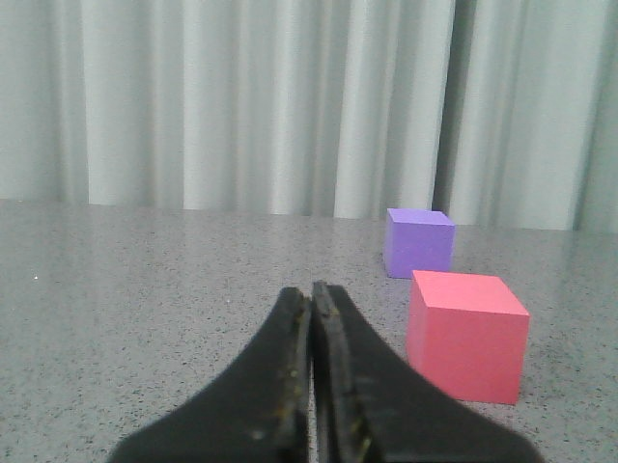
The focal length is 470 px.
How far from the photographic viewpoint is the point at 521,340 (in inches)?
11.15

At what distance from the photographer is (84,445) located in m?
0.24

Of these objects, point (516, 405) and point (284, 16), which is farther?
point (284, 16)

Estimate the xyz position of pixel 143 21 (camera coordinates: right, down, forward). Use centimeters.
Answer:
(-24.1, -27.3, 69.0)

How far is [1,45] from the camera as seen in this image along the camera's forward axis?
0.68m

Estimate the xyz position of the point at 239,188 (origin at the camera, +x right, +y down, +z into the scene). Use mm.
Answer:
(-111, -34, 748)

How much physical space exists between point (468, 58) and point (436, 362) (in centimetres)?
51.1

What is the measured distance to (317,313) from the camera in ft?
0.35

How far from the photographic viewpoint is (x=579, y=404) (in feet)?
0.98

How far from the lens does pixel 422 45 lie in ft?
2.20

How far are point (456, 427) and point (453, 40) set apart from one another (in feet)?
2.30

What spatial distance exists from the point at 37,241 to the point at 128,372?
32.1cm

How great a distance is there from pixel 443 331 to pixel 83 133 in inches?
24.70

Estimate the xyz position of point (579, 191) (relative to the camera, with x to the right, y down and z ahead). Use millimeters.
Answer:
(404, -28, 715)

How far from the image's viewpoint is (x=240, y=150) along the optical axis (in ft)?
2.40

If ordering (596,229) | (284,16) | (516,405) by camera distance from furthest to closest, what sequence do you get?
(596,229) > (284,16) > (516,405)

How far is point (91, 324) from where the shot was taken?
1.205 ft

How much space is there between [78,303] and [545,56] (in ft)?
2.17

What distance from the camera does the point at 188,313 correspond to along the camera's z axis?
1.282ft

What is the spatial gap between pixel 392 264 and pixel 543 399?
0.675ft

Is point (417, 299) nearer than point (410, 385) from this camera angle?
No

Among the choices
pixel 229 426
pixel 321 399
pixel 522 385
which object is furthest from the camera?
pixel 522 385

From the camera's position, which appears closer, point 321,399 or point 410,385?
point 410,385
